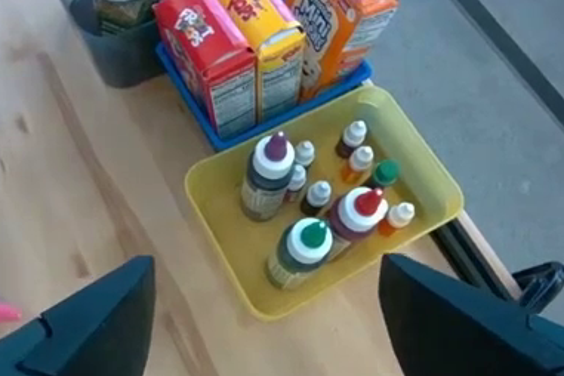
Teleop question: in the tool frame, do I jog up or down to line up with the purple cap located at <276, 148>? down
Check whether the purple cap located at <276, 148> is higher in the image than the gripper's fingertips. yes
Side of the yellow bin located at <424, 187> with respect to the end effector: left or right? right
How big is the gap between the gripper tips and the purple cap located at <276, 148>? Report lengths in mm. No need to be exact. 219 mm
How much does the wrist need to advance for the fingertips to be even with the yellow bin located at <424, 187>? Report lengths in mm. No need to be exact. 279 mm
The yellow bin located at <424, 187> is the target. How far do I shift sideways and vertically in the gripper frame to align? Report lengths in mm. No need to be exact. 148 mm to the right, 73 mm down
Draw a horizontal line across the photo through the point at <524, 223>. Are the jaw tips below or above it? below
